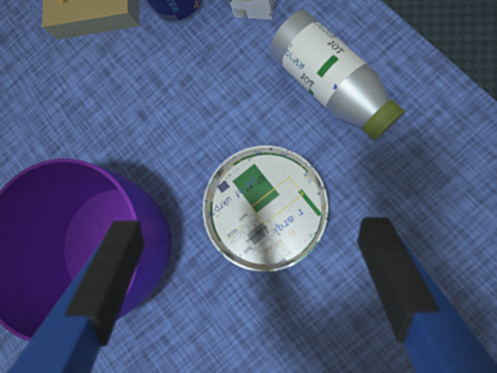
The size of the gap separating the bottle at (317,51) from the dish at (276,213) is 4.1 cm.
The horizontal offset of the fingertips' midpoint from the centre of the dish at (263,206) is 2.6 cm.
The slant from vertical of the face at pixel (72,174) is 4°.
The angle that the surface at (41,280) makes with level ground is 81°.
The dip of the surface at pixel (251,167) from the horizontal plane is 0°.
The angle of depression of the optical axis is 77°.
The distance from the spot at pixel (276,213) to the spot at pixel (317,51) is 12.6 cm.
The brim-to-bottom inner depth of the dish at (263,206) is 1.3 cm.
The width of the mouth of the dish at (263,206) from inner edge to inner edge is 9.6 cm.
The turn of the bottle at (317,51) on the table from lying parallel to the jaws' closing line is 49°.
